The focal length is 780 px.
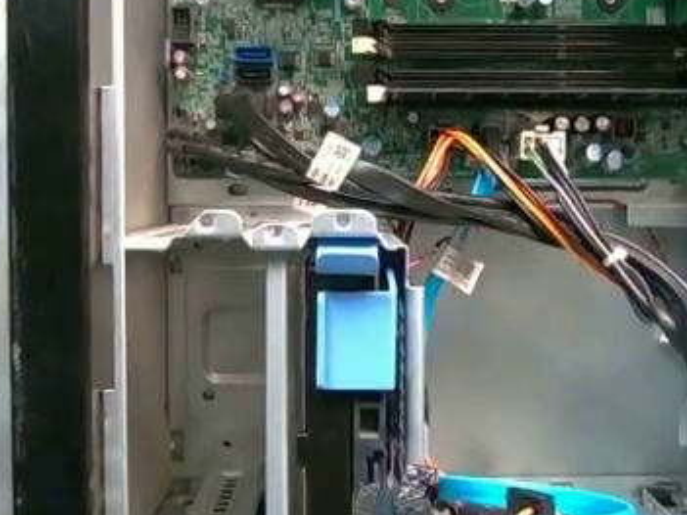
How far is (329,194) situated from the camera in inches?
11.07

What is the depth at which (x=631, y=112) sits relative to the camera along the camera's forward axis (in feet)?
1.110

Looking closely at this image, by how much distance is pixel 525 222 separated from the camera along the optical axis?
29.2cm

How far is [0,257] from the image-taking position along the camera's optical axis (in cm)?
35.9

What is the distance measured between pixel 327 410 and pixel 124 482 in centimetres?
5.5

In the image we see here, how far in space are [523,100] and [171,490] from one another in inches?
9.12

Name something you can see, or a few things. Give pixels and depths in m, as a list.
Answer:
- disk (355,335): 0.206 m

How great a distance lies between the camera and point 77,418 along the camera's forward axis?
0.621ft

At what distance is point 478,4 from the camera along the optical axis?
0.334 m

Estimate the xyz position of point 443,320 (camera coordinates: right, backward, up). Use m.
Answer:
(0.047, -0.365, -0.029)

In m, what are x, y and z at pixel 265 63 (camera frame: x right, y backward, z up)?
(-0.034, -0.331, 0.084)

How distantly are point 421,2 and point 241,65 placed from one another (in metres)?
0.084

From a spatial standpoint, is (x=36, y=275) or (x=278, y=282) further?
(x=278, y=282)

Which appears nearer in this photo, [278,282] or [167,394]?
[278,282]

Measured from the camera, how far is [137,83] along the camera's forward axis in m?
0.294

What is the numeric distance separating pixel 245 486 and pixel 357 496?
15.5cm

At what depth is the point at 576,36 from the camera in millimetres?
330

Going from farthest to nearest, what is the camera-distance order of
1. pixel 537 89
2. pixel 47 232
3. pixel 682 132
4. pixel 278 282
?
pixel 682 132 → pixel 537 89 → pixel 278 282 → pixel 47 232
